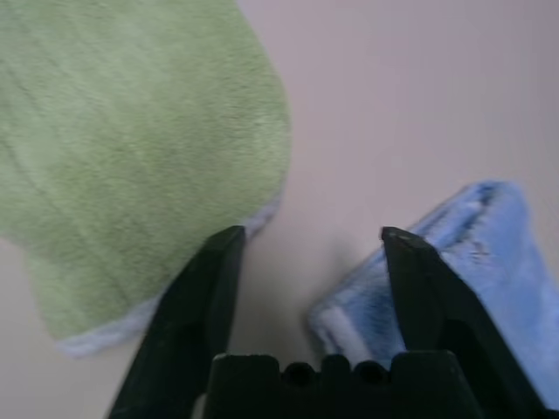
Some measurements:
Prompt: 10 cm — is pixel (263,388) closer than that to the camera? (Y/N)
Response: Y.

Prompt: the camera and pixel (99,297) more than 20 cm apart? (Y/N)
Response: N.

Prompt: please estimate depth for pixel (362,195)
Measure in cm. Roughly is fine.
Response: 19

